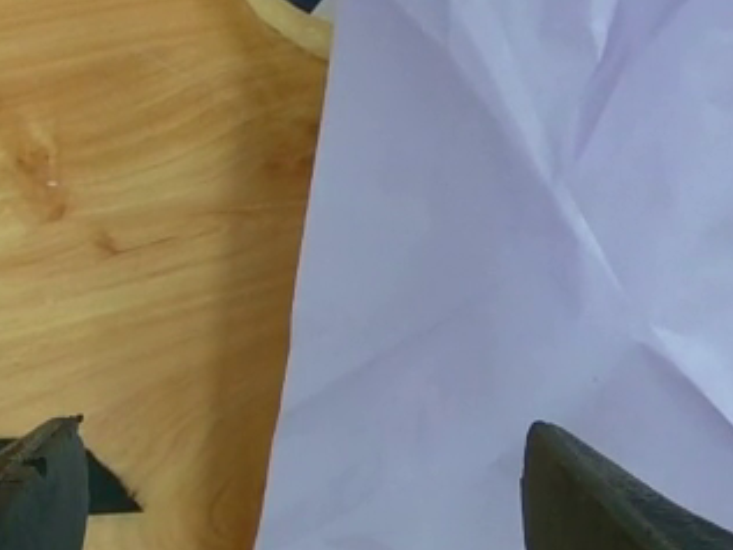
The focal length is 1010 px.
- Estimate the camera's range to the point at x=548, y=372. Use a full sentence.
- The distance from the camera to the point at x=548, y=372 is 0.332 m.
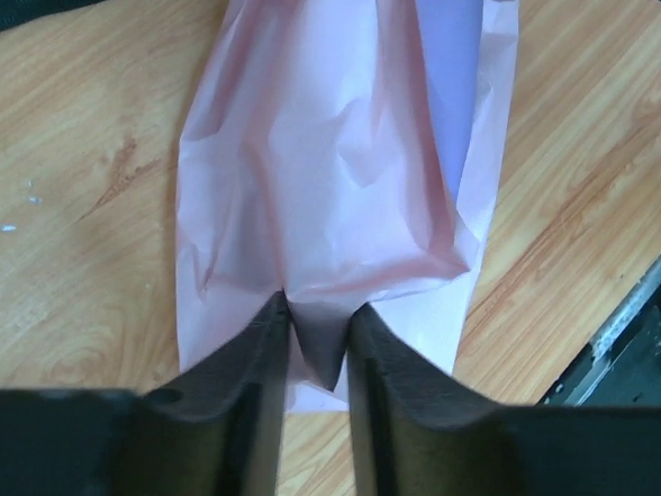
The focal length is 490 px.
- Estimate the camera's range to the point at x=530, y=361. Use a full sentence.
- The distance from the camera to the point at x=530, y=361 is 0.235 m.
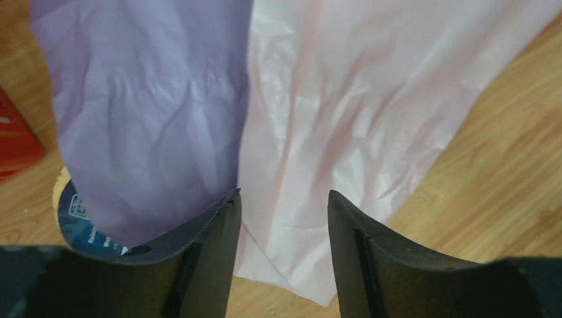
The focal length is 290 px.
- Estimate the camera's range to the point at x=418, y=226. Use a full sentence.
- The distance from the camera to the point at x=418, y=226 is 0.309 m.
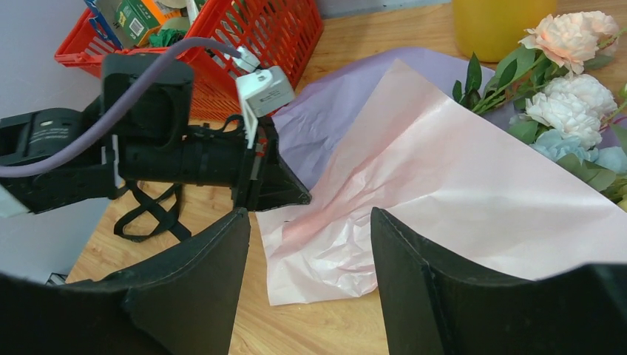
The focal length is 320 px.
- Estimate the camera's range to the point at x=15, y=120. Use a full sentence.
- The distance from the camera to the point at x=15, y=120 is 0.265 m.
